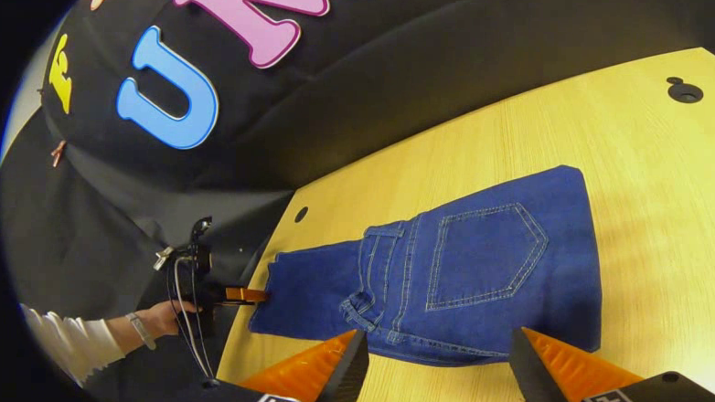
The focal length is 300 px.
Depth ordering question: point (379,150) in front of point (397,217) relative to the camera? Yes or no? No.
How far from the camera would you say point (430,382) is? About 9.3 inches.
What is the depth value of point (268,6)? About 14.1 inches.
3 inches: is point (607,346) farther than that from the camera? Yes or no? Yes.
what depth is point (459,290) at About 9.8 inches.
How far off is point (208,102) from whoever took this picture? About 21.2 inches.
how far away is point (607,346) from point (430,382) About 6.9 inches.
